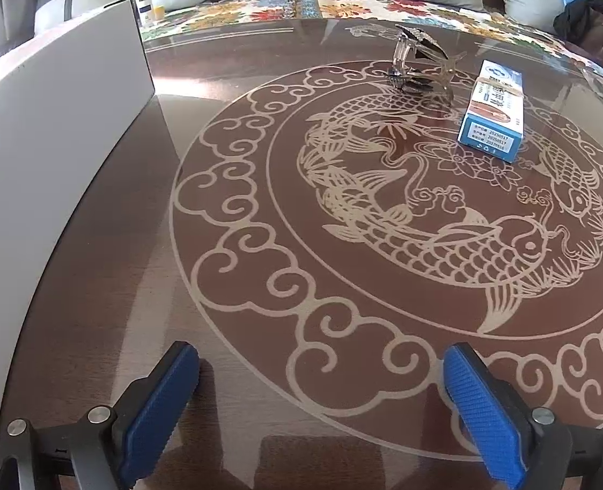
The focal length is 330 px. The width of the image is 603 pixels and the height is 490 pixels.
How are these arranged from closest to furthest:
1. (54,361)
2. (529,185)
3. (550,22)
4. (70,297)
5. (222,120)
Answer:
(54,361) < (70,297) < (529,185) < (222,120) < (550,22)

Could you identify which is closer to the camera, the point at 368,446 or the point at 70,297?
the point at 368,446

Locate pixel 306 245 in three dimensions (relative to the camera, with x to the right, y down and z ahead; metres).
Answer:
(0.002, 0.000, 0.149)

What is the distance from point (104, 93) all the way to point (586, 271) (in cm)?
32.8

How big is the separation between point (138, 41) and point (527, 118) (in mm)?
341

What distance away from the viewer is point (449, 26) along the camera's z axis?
2.057 ft

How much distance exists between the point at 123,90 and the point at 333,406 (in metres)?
0.259

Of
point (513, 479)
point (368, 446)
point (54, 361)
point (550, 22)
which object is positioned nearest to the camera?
point (513, 479)

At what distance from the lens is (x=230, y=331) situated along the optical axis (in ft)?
0.411

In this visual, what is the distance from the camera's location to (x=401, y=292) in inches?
5.20

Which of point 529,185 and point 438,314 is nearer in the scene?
point 438,314

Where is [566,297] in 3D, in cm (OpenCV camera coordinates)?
(13.1, 2.5, 12.3)

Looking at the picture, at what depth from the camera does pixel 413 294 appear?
0.430 ft

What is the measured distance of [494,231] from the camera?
15.0cm

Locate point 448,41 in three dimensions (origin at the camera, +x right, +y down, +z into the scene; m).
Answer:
(0.191, -0.275, 0.348)

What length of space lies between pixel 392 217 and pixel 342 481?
120 mm

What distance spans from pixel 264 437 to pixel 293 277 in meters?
0.066

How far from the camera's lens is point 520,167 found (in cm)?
18.2

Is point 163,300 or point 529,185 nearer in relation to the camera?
point 163,300

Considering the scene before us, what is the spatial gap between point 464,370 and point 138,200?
0.183 meters

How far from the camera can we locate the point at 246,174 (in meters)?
0.182

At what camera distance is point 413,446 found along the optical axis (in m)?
0.094

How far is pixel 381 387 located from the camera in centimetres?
10.9
